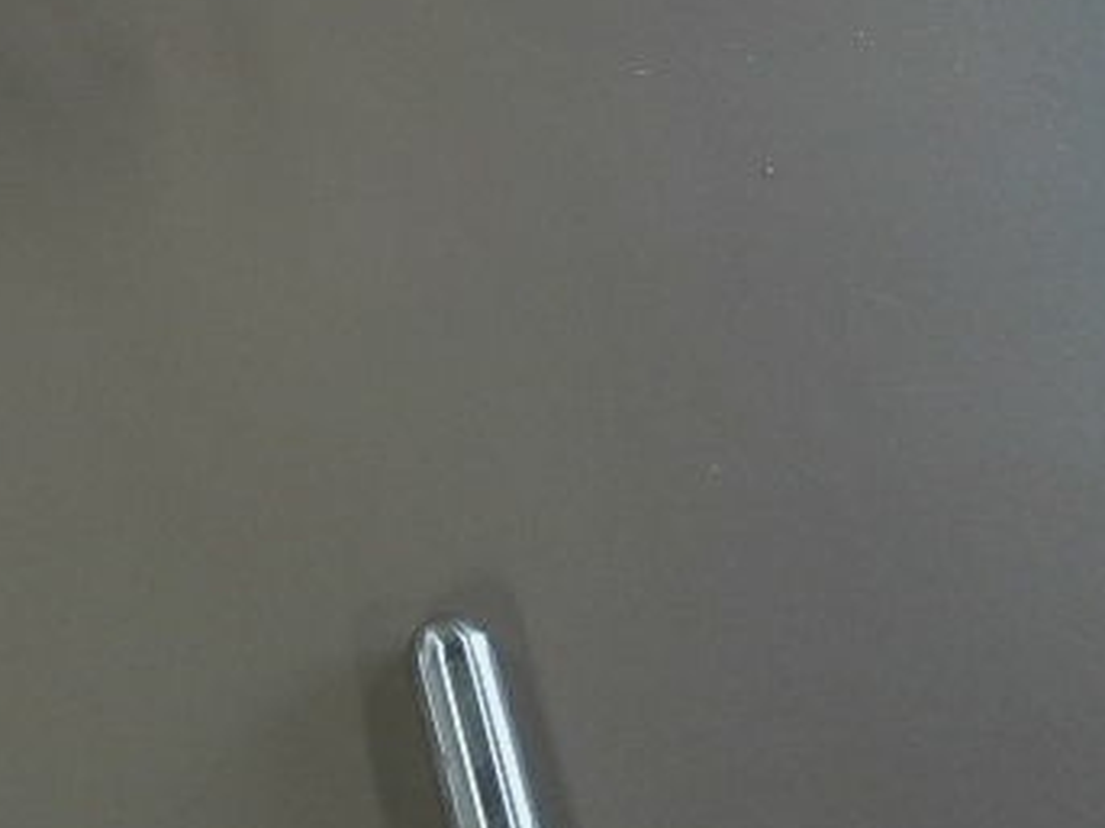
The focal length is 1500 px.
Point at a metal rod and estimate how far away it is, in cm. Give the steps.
Position in the image: (488, 787)
Edges: (454, 827), (532, 807)
Span in pixels = √((532 − 454)² + (827 − 807)²) = 81 px
Actual span ≈ 2.1 cm
Depth = focal length × actual span / span in pixels = 1500 × 2.1 / 81 = 38.9 cm
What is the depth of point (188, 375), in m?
0.43
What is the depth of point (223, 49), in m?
0.46
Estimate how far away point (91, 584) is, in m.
0.41
